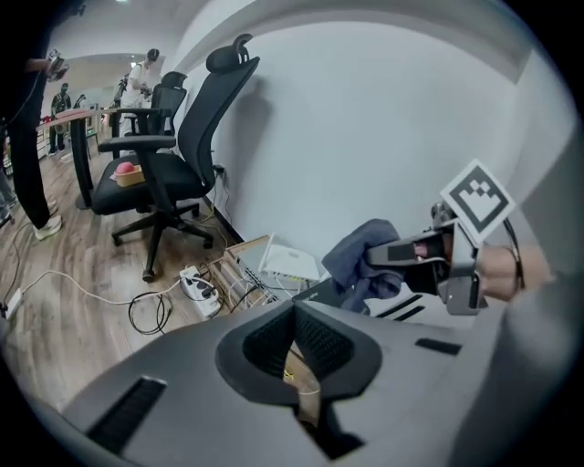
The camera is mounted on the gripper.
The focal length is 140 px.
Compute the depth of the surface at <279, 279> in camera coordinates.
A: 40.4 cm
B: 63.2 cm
A
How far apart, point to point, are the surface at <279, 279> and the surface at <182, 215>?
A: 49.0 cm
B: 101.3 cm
B
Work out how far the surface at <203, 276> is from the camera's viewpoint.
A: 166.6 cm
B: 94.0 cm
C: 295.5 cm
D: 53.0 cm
D
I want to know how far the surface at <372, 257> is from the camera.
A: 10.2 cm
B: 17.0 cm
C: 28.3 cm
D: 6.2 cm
B
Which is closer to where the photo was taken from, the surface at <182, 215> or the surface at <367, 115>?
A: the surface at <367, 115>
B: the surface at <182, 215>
A
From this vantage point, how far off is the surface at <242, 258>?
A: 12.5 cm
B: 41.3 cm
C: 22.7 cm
B
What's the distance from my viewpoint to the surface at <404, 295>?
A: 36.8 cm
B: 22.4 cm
A
